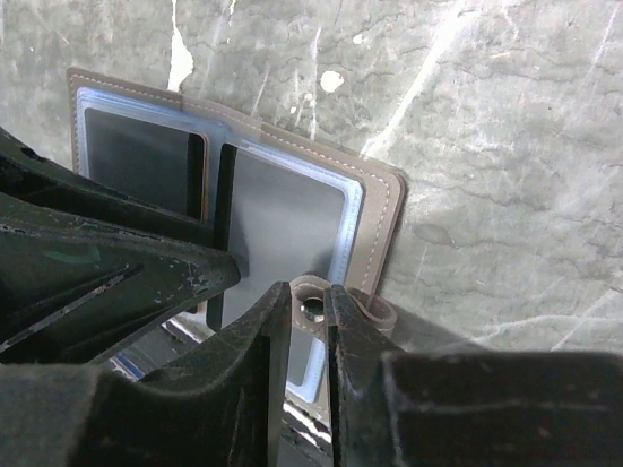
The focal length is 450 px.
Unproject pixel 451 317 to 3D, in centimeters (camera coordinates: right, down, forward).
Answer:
(4.2, 2.5, 13.2)

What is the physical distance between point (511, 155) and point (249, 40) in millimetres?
100

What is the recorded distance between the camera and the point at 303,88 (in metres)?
0.149

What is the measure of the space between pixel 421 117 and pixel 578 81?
0.039m

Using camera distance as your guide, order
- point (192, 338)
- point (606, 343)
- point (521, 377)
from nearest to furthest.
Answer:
point (521, 377) → point (606, 343) → point (192, 338)

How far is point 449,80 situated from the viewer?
0.116 meters

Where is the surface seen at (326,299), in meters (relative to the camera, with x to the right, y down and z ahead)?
(0.005, 0.020, 0.137)

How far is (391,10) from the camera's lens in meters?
0.122

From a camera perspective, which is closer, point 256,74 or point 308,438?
point 256,74

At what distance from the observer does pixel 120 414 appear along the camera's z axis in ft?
0.127

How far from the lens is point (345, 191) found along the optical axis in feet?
0.468

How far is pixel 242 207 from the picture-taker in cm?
17.2

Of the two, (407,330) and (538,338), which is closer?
(538,338)

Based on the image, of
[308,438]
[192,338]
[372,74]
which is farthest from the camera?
[192,338]

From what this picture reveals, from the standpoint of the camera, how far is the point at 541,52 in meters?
0.101

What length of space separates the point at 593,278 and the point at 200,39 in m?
0.158

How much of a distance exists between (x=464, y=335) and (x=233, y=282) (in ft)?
0.294

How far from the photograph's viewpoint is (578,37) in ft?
0.314

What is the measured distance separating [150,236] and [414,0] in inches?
4.36

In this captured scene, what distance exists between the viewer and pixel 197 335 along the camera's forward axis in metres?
0.231

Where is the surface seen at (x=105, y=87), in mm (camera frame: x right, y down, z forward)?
(-95, -67, 207)

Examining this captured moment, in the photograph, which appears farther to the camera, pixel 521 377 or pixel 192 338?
pixel 192 338
